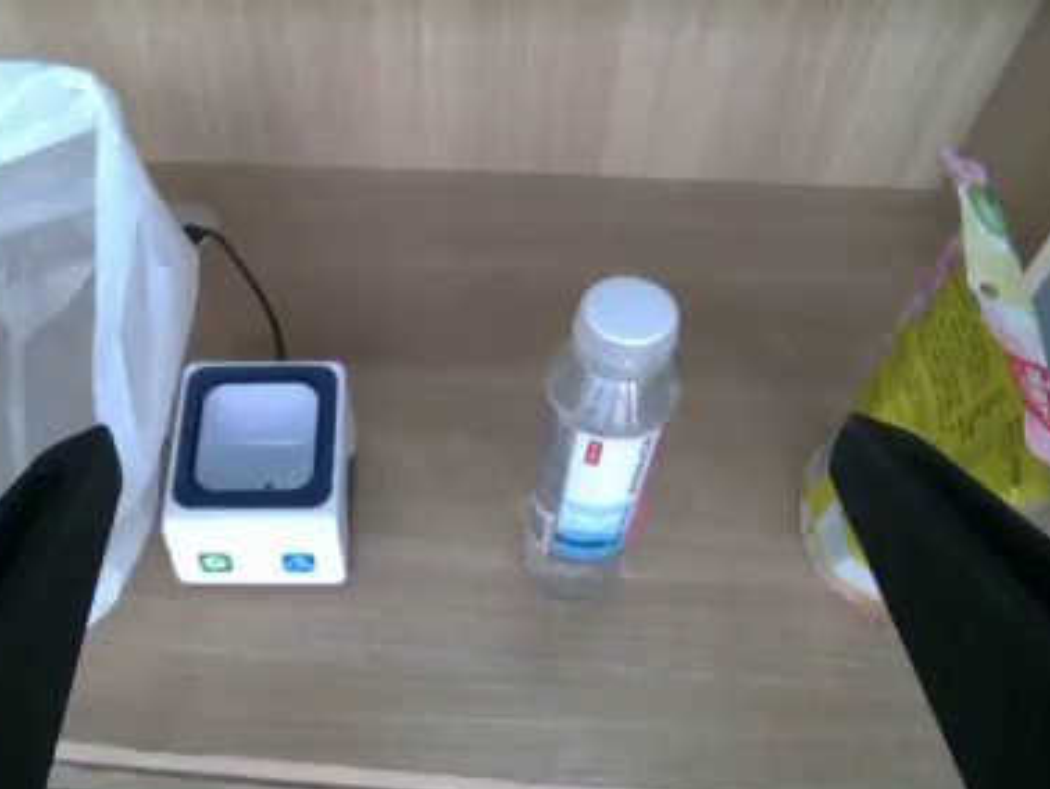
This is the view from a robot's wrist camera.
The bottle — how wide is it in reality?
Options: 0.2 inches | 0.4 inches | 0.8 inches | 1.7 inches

1.7 inches

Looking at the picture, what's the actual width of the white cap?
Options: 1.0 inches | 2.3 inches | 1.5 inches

1.5 inches

